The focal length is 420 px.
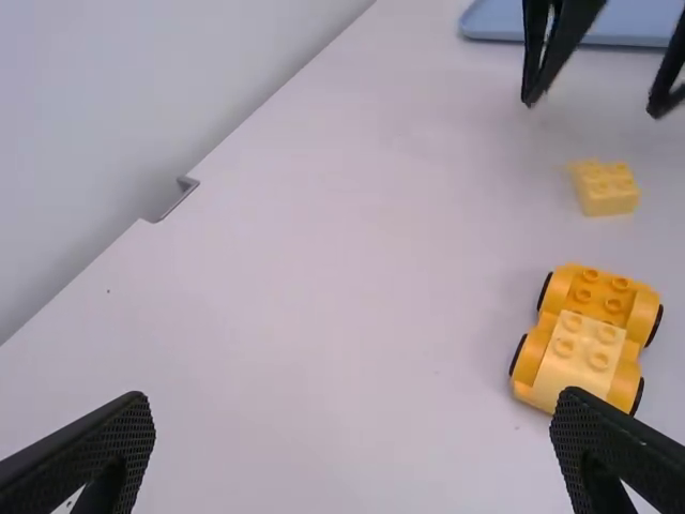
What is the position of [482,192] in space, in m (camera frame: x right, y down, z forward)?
(0.108, -0.057, 0.346)

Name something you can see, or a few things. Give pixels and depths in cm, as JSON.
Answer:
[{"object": "loose block", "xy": [606, 189], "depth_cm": 29.4}]

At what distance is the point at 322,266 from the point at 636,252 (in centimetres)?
22.3

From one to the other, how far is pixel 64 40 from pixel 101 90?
0.152 ft

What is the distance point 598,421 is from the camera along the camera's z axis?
0.078 metres

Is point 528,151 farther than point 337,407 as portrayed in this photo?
Yes

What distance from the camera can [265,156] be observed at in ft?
1.479

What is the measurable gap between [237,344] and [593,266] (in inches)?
10.10

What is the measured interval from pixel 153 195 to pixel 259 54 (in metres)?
0.223

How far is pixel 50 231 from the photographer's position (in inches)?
15.51

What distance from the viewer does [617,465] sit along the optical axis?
0.239ft

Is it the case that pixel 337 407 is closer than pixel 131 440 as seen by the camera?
No

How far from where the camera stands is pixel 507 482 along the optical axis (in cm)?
21.5

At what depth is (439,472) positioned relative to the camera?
8.88 inches

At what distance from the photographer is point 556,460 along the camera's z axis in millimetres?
216

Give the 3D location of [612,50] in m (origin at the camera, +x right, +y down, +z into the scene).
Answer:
(0.267, -0.215, 0.424)

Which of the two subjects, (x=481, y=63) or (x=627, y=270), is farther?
(x=481, y=63)

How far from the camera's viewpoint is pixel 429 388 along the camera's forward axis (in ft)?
0.838
